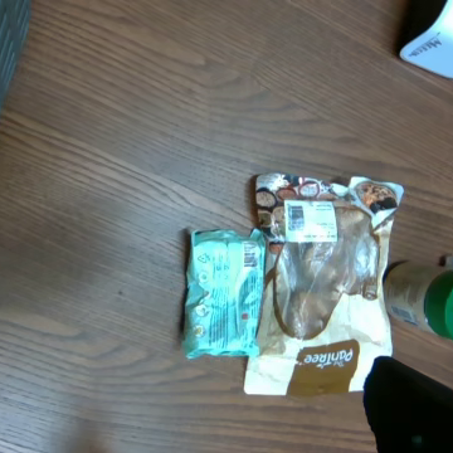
<question>To crop away whatever lies beyond the pale green packet at 227,253, on the side opposite the jar, which edge of the image would you trim, left or right?</question>
<answer>left</answer>
<question>Which side of the image centre is crowded by the jar, right or left?</question>
<answer>right</answer>
